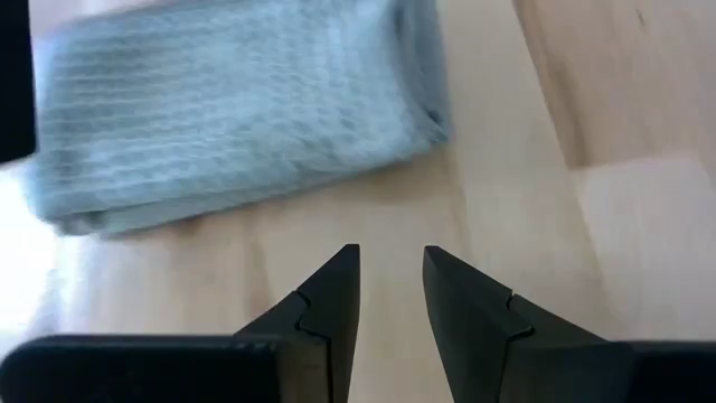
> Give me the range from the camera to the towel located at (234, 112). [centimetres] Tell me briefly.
Its depth is about 14.4 centimetres.
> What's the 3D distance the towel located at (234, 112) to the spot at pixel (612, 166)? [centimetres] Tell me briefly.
Looks like 15.0 centimetres.
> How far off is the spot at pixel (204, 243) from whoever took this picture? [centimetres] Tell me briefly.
The camera is 15.5 centimetres from the spot at pixel (204, 243).
